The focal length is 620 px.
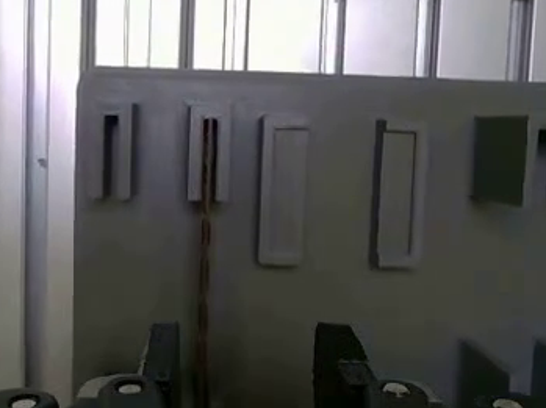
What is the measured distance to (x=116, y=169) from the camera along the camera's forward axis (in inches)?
8.70

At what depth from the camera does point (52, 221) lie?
0.24 metres

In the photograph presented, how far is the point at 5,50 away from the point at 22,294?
0.10 metres

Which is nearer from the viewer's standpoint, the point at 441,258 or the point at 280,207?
the point at 280,207

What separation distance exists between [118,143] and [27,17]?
0.07 m

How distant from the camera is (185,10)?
24.3cm

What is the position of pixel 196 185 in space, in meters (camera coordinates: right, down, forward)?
(-0.029, -0.007, 0.233)

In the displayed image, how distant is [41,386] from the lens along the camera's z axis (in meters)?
0.25

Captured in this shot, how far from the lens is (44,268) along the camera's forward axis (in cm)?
24.7

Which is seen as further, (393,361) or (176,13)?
(393,361)

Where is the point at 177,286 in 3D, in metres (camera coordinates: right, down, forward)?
(-0.038, 0.033, 0.247)

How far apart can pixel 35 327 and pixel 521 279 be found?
203 millimetres

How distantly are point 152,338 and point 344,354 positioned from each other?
44 mm

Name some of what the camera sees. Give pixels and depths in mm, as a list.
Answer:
- grey fixture plate [449, 294]: 265 mm

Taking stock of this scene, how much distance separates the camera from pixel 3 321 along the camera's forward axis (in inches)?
9.70

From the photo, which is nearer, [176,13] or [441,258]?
[176,13]

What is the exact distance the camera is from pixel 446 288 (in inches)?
10.43

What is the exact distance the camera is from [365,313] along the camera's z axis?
0.854ft
